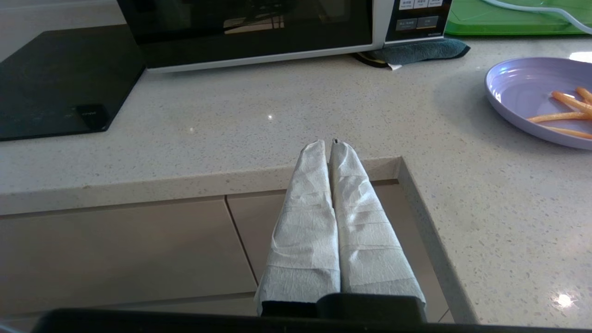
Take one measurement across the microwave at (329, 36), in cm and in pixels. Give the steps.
Physical span: about 47.5 cm
Edges: (132, 36), (443, 36)
Apparent span = 443 - 132 = 311 px
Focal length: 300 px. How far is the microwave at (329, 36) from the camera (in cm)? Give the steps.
Depth = focal length * physical span / apparent span = 300 * 47.5 / 311 = 45.8 cm
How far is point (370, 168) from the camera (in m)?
0.343
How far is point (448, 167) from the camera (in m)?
0.321
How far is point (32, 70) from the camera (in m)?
0.567
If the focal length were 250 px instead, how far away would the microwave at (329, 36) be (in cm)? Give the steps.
Depth = focal length * physical span / apparent span = 250 * 47.5 / 311 = 38.2 cm
